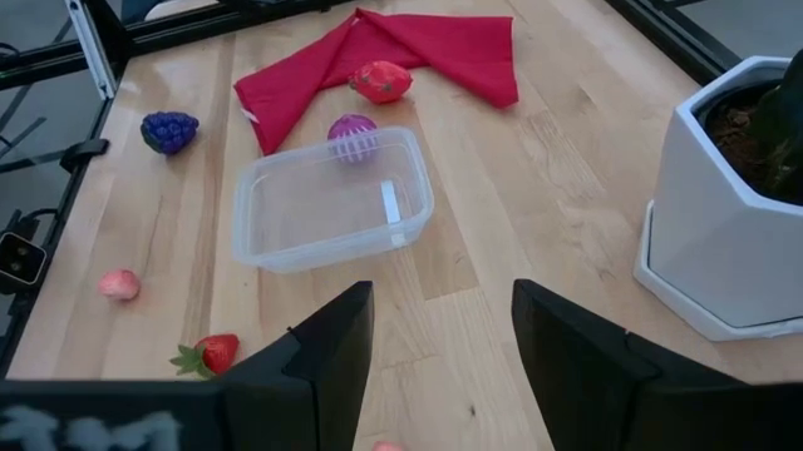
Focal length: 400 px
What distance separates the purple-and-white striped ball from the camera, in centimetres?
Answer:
40.5cm
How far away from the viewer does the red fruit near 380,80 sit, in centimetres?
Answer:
46.7cm
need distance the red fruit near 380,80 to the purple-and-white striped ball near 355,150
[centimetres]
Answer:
11.4cm
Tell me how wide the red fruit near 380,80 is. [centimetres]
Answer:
5.8cm
